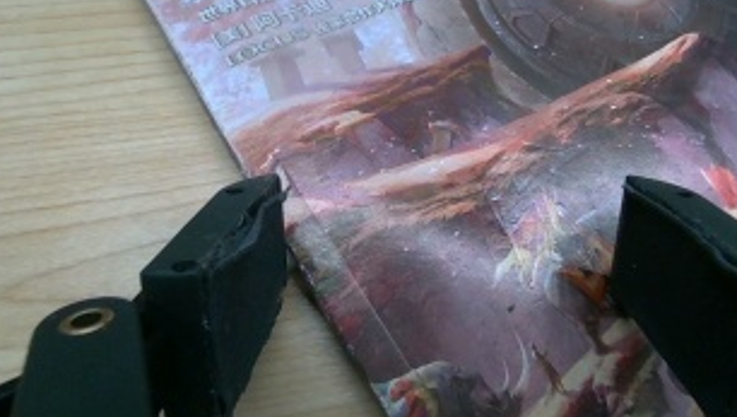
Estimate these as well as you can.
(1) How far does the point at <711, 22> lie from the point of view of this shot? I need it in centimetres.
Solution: 14.2
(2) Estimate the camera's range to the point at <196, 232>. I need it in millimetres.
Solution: 76
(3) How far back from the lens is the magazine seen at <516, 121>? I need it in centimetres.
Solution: 11.6
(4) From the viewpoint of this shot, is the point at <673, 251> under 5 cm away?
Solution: No.
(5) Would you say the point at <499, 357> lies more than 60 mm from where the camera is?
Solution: Yes.
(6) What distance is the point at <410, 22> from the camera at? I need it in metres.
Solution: 0.135
